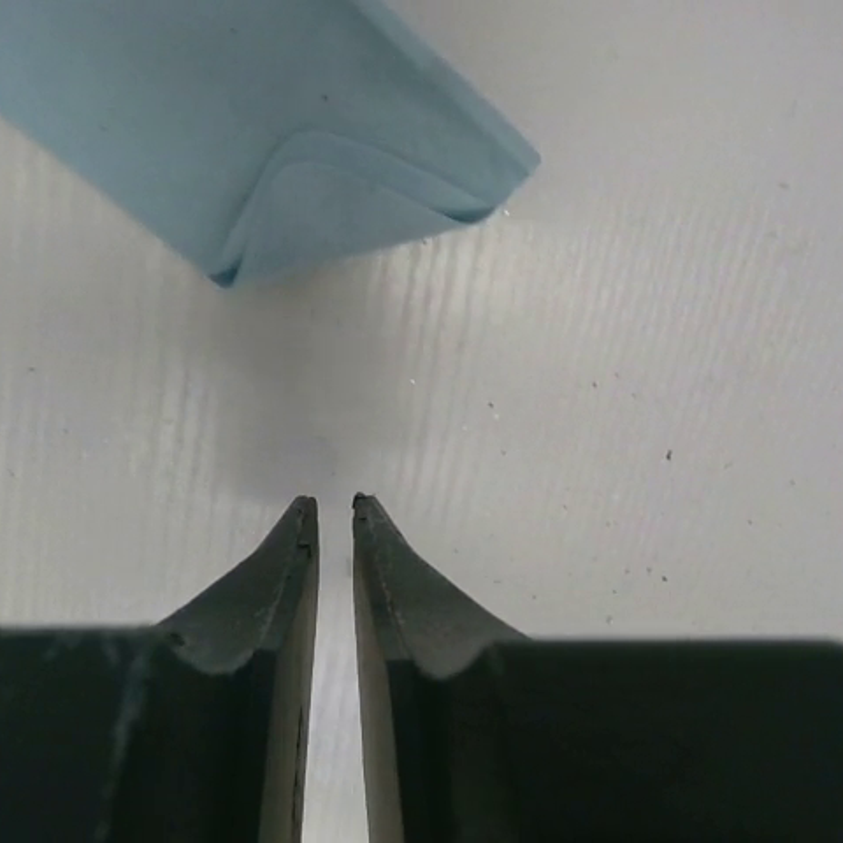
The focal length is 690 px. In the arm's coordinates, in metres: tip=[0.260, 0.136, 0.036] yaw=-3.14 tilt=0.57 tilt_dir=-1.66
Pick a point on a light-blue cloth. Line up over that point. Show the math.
Light-blue cloth: pixel (278, 136)
Where the gripper would land: (329, 452)
Gap right in the image ≈ -0.011 m
Gap up in the image ≈ 0.077 m
Image right, in the arm's axes = (cos(yaw), sin(yaw)) = (cos(-3.14), sin(-3.14)) = (-1.000, -0.002)
Image up, in the arm's axes = (-sin(yaw), cos(yaw)) = (0.002, -1.000)
Move = gap right * image right + gap up * image up = -0.011 * (-1.000, -0.002) + 0.077 * (0.002, -1.000) = (0.011, -0.077) m
Target = tip + move = (0.260, 0.136) + (0.011, -0.077) = (0.271, 0.059) m
Length of the move = sqrt(0.011^2 + (-0.077)^2) = 0.078 m
Already lined up (within 0.02 m)? 0.078 >= 0.02, so no
